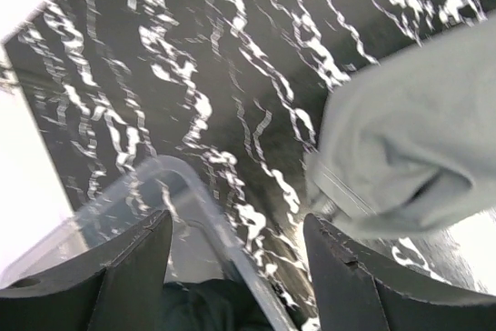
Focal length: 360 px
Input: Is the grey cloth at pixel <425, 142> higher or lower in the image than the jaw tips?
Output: higher
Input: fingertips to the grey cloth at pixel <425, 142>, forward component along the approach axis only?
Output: 16.8 cm
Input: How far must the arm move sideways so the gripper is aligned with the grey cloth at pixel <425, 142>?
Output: 18.0 cm to the right
